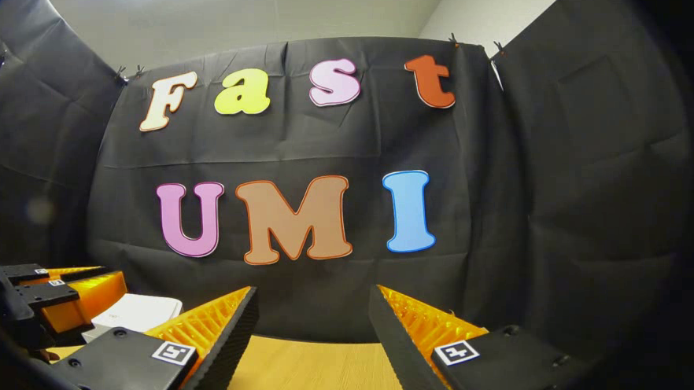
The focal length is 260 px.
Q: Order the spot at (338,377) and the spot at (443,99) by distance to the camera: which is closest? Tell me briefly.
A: That would be the spot at (338,377).
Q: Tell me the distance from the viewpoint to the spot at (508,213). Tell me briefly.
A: I'd say 75.0 cm.
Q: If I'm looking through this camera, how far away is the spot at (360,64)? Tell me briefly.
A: Roughly 87.8 cm.
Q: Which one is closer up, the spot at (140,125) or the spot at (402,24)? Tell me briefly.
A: I'd say the spot at (140,125).
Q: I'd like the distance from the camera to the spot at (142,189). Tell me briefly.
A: Depth: 73.4 cm.
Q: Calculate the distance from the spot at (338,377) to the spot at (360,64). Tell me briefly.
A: Straight line: 114.8 cm.
